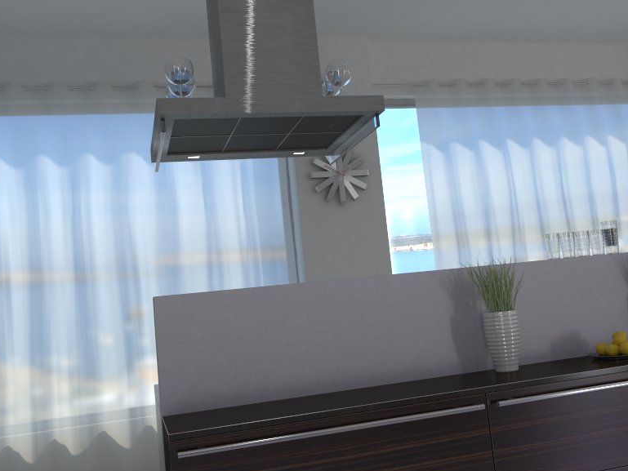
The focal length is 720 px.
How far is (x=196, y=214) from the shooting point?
5810mm

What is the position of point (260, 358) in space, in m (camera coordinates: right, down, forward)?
(-0.21, 0.48, 2.87)

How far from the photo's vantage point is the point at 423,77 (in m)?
6.54

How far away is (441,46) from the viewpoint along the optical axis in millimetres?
6627

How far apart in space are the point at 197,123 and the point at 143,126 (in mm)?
2763

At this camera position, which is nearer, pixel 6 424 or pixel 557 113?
pixel 6 424

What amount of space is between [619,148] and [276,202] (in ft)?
11.3

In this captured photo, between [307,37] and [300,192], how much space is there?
9.44ft

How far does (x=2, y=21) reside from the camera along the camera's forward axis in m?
5.39

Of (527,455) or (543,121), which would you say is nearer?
(527,455)

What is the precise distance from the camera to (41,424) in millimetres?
5380

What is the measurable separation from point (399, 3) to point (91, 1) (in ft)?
7.59

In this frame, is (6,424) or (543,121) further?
(543,121)

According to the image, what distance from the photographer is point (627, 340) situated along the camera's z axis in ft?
10.1

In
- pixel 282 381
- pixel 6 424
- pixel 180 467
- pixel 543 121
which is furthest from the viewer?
pixel 543 121

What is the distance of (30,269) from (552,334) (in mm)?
3878

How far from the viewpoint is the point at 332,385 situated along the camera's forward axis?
2.93 metres

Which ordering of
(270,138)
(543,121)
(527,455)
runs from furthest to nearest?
(543,121) → (270,138) → (527,455)

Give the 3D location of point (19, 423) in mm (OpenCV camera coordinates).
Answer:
(-2099, 1338, 5351)

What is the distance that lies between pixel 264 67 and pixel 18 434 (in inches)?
143

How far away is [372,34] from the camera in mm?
6272

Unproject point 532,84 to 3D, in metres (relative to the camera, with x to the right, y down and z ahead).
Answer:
(2.08, -1.43, 6.73)

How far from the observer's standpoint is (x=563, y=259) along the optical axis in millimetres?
3253
